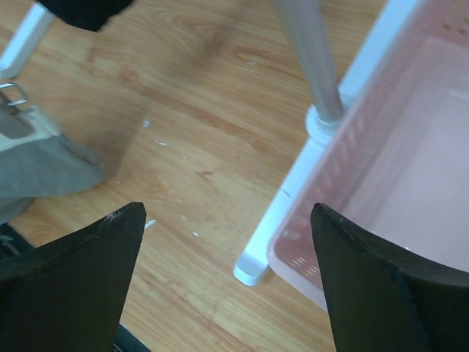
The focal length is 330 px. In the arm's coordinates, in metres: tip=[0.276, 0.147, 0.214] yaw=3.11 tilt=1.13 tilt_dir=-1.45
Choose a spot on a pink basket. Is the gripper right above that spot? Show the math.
Pink basket: at (441, 167)
Where the gripper would land: (281, 227)
Gap right in the image ≈ 0.142 m
Gap up in the image ≈ 0.060 m
Image right, in the arm's axes = (cos(yaw), sin(yaw)) = (cos(3.11), sin(3.11)) = (-1.000, 0.032)
Image up, in the arm's axes = (-sin(yaw), cos(yaw)) = (-0.032, -1.000)
Move = gap right × image right + gap up × image up = 0.142 × (-1.000, 0.032) + 0.060 × (-0.032, -1.000) = (-0.144, -0.055) m
Target = tip + move = (0.276, 0.147) + (-0.144, -0.055) = (0.132, 0.092) m
Length of the move = √((-0.144)² + (-0.055)²) = 0.154 m
Lined up (within 0.02 m)? 0.154 ≥ 0.02, so no
